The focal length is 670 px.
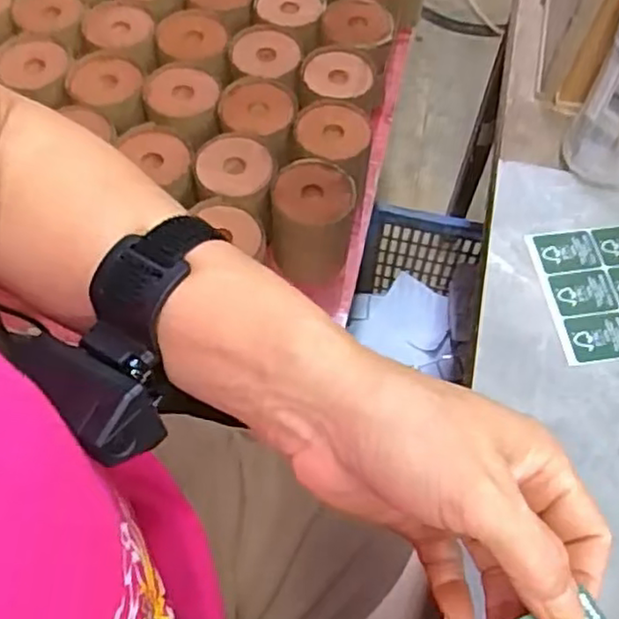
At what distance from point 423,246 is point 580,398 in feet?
2.177

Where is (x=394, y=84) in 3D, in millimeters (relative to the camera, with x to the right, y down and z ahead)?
(113, -296, 895)

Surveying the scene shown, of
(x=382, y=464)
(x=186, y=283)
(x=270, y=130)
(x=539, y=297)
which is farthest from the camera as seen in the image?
(x=270, y=130)

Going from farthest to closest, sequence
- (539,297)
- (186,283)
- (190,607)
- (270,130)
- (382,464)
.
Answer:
(270,130)
(539,297)
(190,607)
(186,283)
(382,464)

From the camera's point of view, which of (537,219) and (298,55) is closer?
(537,219)

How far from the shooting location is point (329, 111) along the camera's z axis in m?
0.735

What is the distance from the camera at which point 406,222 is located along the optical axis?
1023 millimetres

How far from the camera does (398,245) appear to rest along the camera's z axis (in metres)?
1.068

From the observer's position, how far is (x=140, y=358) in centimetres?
28.2

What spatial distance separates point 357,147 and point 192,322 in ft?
1.622

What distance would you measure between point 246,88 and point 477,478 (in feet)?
2.026

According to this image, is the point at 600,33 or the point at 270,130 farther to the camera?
the point at 270,130

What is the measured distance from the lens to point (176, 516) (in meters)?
0.406

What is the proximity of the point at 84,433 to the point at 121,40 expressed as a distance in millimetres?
650

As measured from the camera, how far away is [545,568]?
218 mm

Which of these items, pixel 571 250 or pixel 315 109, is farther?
pixel 315 109

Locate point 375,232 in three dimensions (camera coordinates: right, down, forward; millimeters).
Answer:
(105, -122, 1065)

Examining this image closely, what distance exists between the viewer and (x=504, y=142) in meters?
0.531

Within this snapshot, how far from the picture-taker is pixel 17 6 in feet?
2.587

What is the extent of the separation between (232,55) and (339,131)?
0.156 meters

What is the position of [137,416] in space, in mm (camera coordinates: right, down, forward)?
(-68, 43, 268)

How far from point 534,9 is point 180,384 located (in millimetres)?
528

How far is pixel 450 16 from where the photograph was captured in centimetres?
160.2
